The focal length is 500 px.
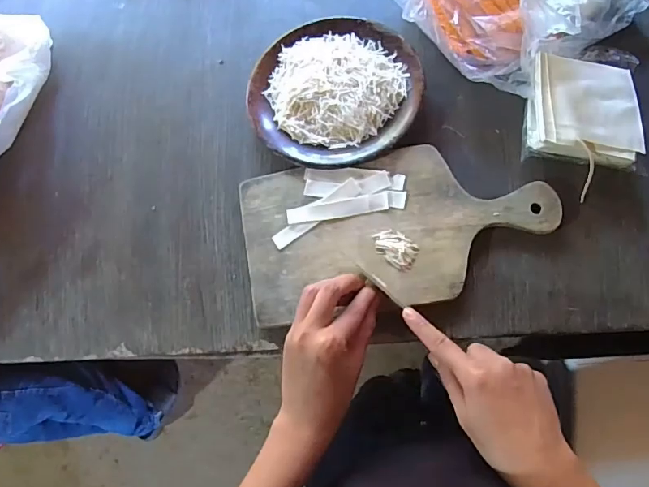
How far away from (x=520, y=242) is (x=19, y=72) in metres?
0.662

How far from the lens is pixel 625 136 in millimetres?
425

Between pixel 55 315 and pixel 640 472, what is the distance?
765 millimetres

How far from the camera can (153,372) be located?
1.512 metres

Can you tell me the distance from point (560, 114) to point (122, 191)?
50.4cm

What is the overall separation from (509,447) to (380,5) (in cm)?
49.8

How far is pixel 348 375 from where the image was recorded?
1.411 feet

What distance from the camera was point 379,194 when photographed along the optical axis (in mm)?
496

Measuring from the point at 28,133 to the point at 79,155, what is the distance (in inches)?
5.27

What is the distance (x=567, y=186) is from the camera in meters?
0.466

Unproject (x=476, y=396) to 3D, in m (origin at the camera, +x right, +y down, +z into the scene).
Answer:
(0.119, 0.114, 0.361)

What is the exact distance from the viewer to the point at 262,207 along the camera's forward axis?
0.521 meters

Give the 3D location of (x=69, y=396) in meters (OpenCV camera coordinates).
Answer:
(-0.668, 0.376, 1.134)

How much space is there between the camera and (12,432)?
0.931 m

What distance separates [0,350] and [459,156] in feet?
2.148

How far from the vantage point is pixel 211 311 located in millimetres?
529

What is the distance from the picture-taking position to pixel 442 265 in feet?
1.535

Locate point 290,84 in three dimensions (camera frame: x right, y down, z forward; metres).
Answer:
(-0.035, -0.177, 0.532)
